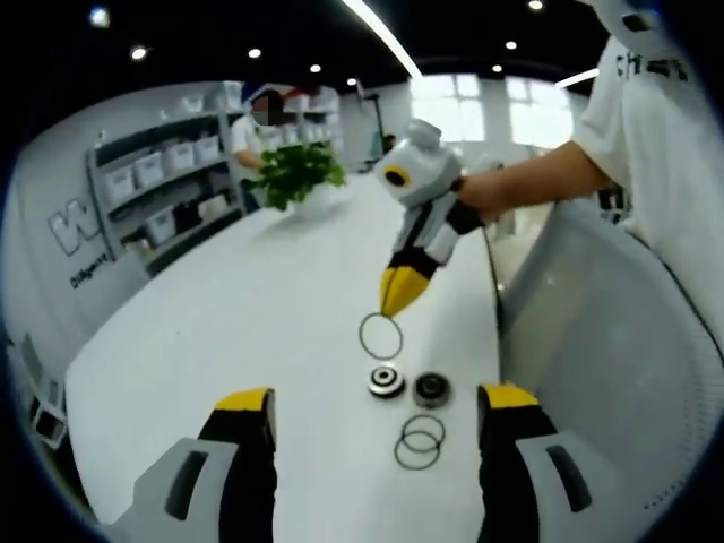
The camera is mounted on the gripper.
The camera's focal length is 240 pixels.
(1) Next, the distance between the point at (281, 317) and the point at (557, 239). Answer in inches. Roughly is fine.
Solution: 18 in.
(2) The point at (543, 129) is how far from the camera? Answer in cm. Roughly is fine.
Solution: 310 cm.
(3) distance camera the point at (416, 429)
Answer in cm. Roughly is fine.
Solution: 21 cm.
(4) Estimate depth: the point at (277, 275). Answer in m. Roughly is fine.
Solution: 0.54 m.
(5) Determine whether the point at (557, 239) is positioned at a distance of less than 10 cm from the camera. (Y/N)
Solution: N.
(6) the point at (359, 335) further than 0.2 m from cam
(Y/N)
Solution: Y.
